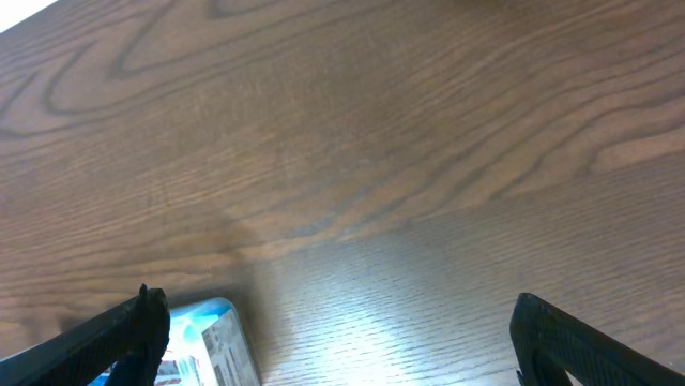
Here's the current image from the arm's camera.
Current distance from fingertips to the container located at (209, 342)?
265 millimeters in a straight line.
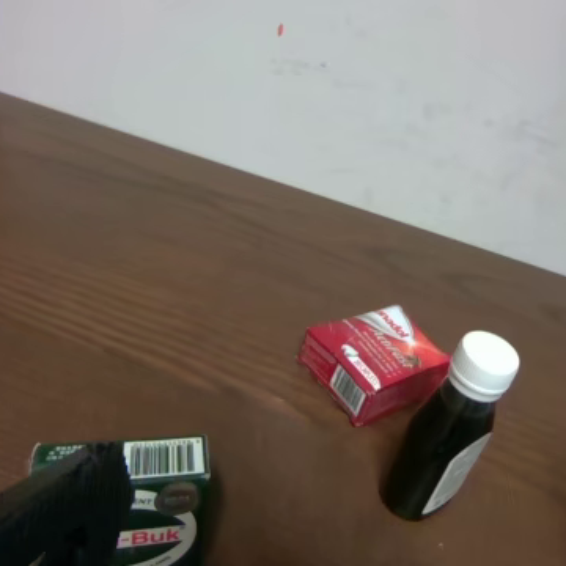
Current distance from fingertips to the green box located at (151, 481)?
139 millimeters in a straight line.
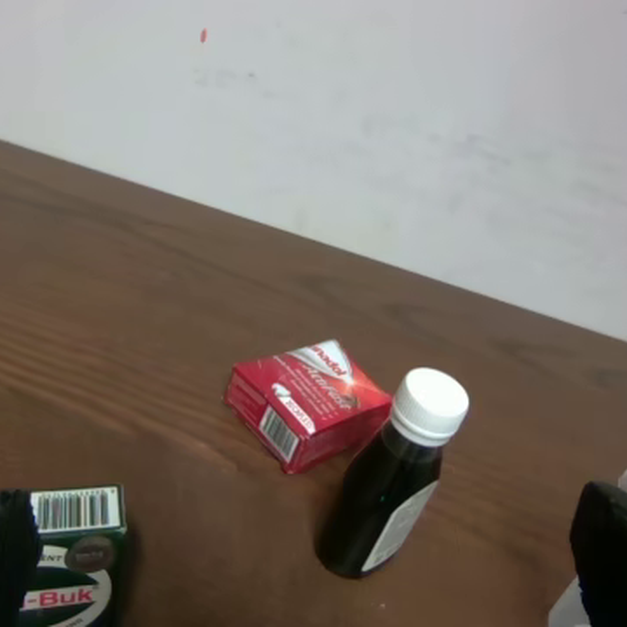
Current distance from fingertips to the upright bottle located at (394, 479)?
172 millimeters in a straight line.
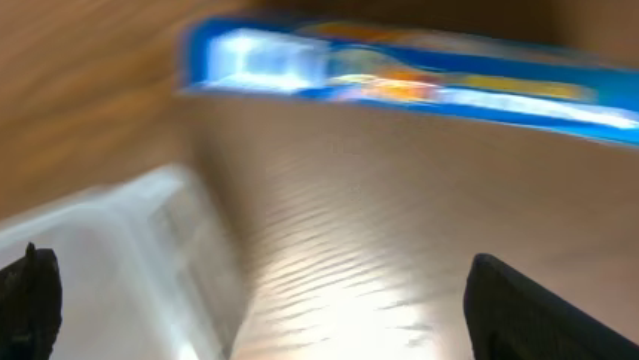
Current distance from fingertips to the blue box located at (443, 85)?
100 millimeters in a straight line.
